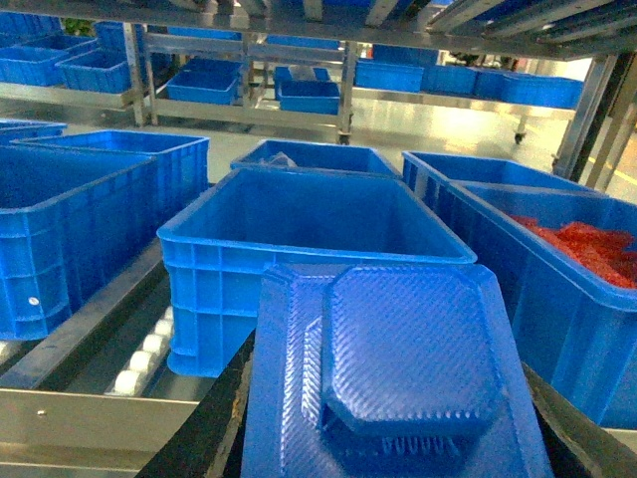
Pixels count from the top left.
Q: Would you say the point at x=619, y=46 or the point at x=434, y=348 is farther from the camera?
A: The point at x=619, y=46.
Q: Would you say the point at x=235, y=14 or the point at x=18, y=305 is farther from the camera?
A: The point at x=235, y=14.
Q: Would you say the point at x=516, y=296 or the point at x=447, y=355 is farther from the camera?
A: The point at x=516, y=296.
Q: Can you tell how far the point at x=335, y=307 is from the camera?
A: 66 mm.
